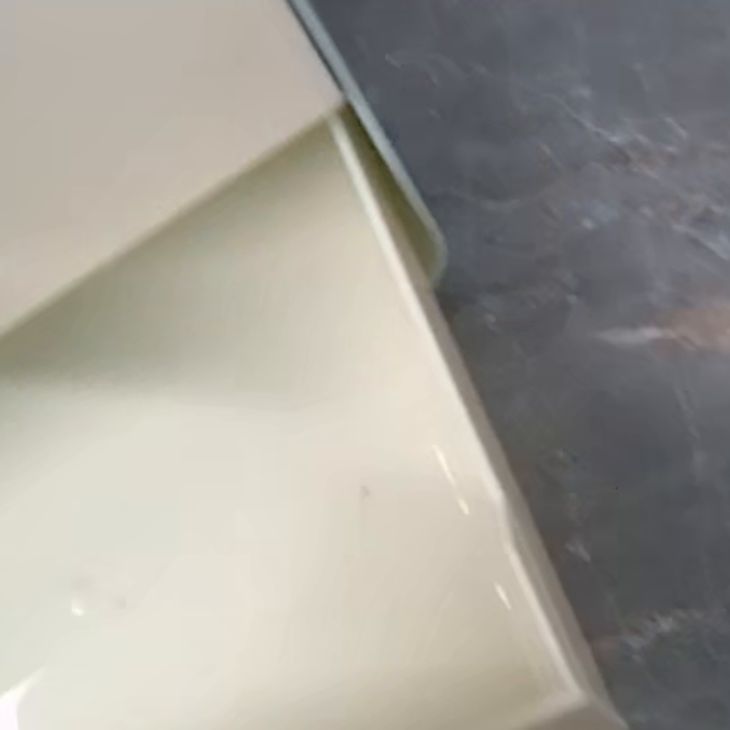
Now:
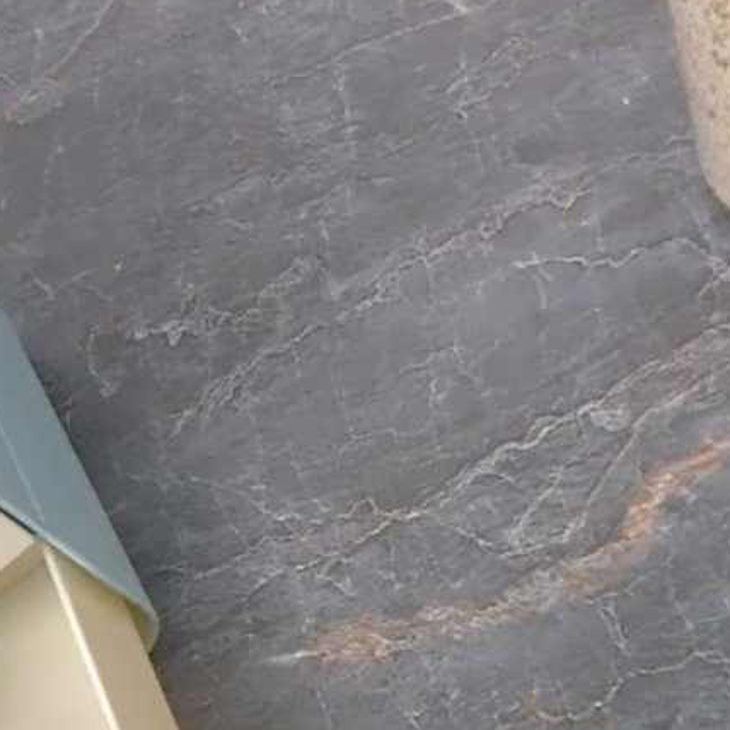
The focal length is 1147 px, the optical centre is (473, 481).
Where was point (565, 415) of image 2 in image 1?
out of view
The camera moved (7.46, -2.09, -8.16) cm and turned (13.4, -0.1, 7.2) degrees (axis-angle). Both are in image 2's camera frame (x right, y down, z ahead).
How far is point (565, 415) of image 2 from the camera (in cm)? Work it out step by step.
Match in image 1: out of view, so can't triangulate
Depth ≈ 29.1 cm
